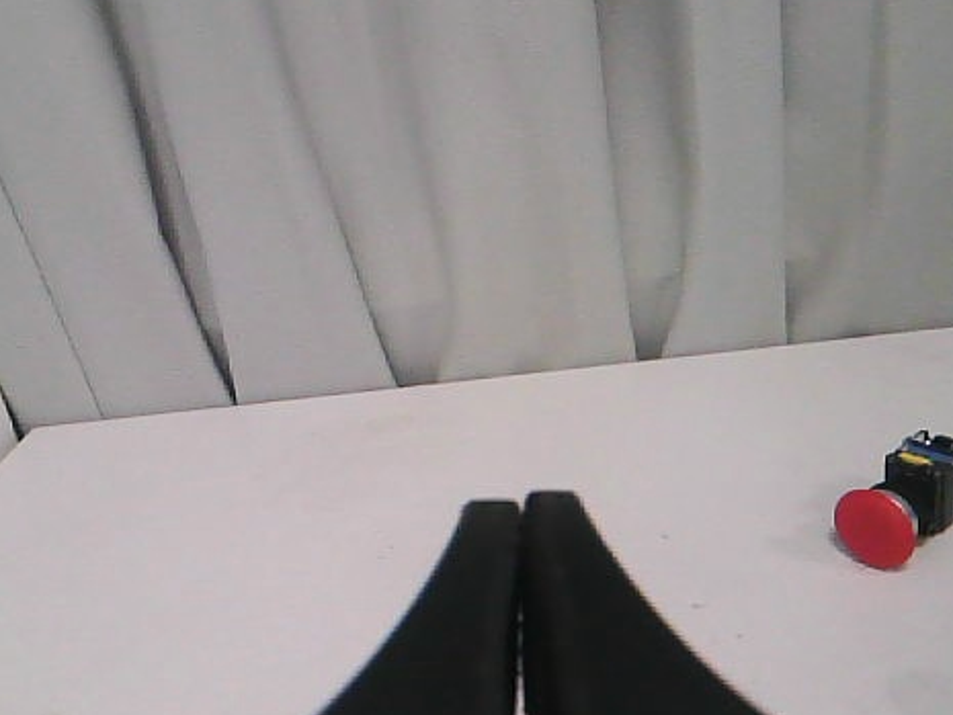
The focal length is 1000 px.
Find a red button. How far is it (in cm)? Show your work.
Pixel: (876, 521)
Edges: (837, 529), (917, 529)
Size in pixels = 917 - 837 = 80 px
True size ≈ 3.8 cm
Distance from the camera = focal length · true size / size in pixels = 1000 · 3.8 / 80 = 47.5 cm
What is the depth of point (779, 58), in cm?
61.7
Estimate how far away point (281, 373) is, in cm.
70.2
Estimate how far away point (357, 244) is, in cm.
67.1
